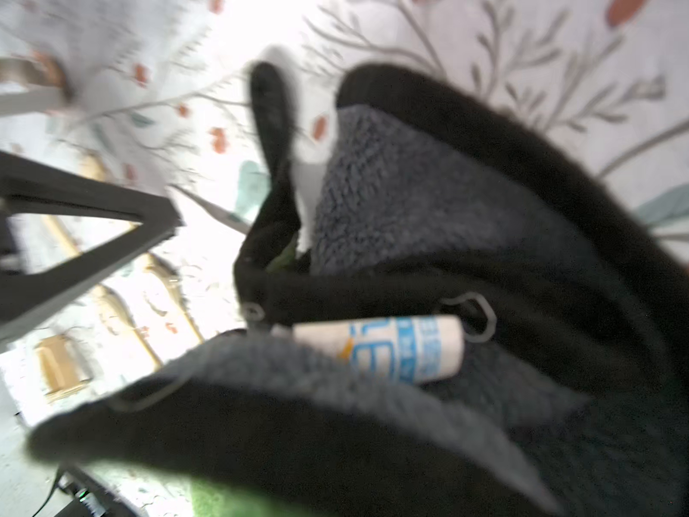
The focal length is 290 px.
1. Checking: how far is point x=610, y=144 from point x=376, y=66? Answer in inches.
2.5 inches
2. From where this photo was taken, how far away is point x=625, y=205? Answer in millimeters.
Its depth is about 76 millimeters.
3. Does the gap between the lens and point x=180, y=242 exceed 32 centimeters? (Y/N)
N
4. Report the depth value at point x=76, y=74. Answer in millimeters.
Somewhere near 160 millimeters.
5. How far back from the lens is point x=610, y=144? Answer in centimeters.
It's roughly 7.4 centimeters from the lens.
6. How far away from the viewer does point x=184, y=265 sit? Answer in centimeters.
Looks like 16.9 centimeters.
